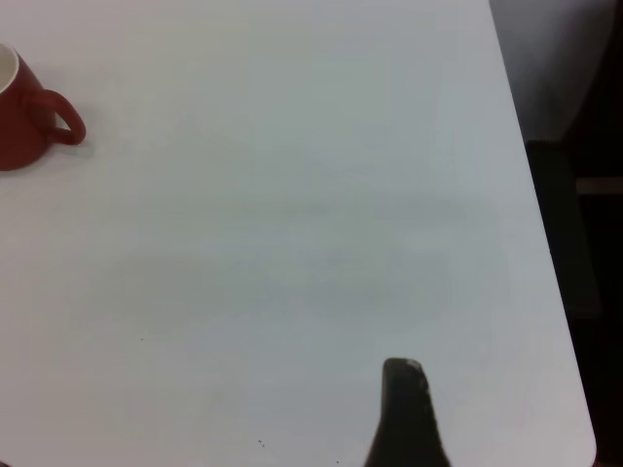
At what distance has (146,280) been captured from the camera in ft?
1.629

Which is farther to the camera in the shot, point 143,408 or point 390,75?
point 390,75

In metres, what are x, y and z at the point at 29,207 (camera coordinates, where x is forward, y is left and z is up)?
(0.527, 0.244, 0.027)

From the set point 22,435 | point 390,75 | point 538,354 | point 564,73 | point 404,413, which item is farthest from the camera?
point 564,73

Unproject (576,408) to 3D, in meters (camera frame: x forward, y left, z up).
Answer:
(0.456, -0.206, -0.130)

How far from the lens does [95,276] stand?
49.7 centimetres

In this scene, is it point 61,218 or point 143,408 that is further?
point 61,218

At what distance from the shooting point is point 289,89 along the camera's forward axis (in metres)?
0.600

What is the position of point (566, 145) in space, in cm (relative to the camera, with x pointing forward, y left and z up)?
(99.4, -43.2, 15.5)

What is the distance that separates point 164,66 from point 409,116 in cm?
25.5

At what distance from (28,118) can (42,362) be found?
20.3 cm

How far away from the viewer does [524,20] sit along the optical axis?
869 mm

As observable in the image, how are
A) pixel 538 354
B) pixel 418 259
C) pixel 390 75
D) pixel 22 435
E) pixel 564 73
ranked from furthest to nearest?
pixel 564 73 > pixel 390 75 > pixel 418 259 > pixel 538 354 > pixel 22 435

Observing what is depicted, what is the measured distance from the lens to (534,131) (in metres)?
1.083

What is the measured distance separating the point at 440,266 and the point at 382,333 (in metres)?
0.082

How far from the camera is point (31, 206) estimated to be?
0.527 meters

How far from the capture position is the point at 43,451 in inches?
16.96

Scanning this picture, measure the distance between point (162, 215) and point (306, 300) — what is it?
0.151 meters

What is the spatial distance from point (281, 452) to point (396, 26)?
0.457m

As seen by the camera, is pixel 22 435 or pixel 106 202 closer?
pixel 22 435

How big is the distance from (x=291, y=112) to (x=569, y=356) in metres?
0.333

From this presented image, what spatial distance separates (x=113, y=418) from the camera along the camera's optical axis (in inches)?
17.43

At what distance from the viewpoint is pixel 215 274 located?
19.71 inches
